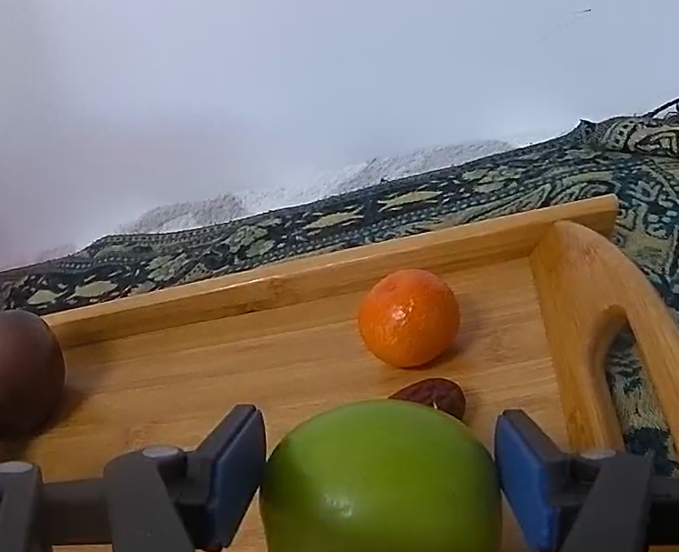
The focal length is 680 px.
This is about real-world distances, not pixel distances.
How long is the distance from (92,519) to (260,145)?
44.5cm

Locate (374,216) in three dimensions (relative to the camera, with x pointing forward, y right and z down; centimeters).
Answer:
(39.8, 2.0, -3.5)

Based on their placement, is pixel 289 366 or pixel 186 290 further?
pixel 186 290

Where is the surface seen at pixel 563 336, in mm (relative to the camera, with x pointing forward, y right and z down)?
(227, 78, 21)

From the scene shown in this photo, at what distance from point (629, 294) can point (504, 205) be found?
6.43 inches

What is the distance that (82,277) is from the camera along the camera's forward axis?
45.2 cm

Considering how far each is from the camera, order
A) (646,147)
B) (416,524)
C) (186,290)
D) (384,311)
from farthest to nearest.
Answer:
1. (646,147)
2. (186,290)
3. (384,311)
4. (416,524)

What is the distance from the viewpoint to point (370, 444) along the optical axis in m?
0.128

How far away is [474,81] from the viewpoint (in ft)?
1.522

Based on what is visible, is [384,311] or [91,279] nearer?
[384,311]

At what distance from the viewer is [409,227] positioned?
0.365 meters

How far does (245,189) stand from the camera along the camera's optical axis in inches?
21.02

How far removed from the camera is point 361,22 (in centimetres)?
45.3

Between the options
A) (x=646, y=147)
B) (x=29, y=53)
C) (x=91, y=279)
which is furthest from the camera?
(x=29, y=53)

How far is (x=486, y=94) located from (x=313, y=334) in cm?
26.6

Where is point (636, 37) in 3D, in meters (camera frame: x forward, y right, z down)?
(0.427, 0.209, -0.169)

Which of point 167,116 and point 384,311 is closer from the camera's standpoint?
point 384,311

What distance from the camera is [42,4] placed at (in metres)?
0.469

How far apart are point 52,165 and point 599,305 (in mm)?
487

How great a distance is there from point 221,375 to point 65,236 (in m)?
0.371

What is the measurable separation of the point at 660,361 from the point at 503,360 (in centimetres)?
7.3

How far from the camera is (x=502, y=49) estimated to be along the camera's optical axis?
0.449 metres

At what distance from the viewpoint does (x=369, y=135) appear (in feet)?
1.630
